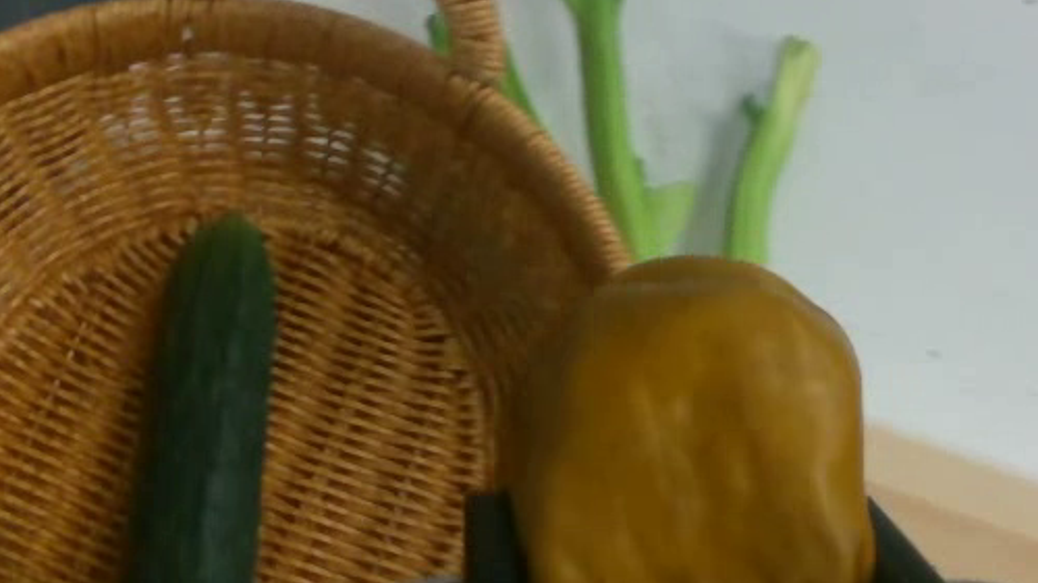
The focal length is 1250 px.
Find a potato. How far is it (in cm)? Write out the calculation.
Pixel: (694, 496)
Opposite edges: (518, 520), (863, 493)
Size in pixels = √((863 - 518)² + (520 - 493)²) = 346 px
Actual size ≈ 4.2 cm
Distance = focal length · actual size / size in pixels = 1250 · 4.2 / 346 = 15.2 cm
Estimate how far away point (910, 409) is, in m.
0.44
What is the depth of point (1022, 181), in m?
0.47
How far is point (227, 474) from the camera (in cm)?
36.4
